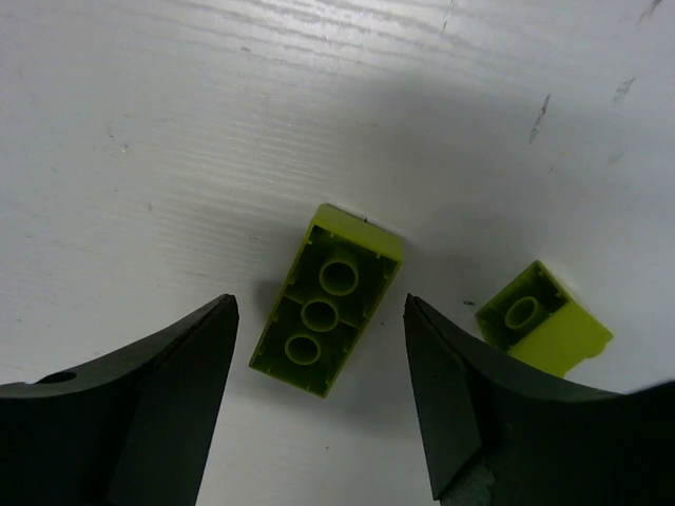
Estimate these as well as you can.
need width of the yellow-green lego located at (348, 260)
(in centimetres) 3 centimetres
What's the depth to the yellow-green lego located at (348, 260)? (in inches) 5 inches
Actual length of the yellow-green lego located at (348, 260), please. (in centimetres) 7 centimetres
